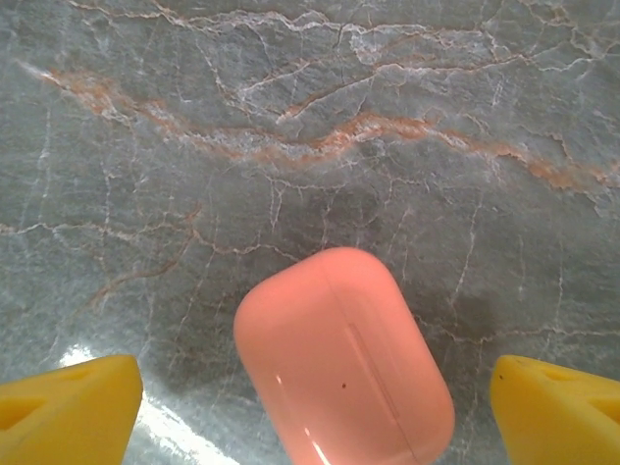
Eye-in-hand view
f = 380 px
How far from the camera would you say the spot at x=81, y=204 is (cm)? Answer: Approx. 11.5 centimetres.
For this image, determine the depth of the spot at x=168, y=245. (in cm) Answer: Approx. 11.3 centimetres.
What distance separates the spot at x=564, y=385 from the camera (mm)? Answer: Approx. 73 millimetres.
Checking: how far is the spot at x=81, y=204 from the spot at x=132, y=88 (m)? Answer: Approx. 0.038 metres.
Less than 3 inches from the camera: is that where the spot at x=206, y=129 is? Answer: No.
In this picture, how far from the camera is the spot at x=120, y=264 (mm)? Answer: Approx. 114 millimetres.
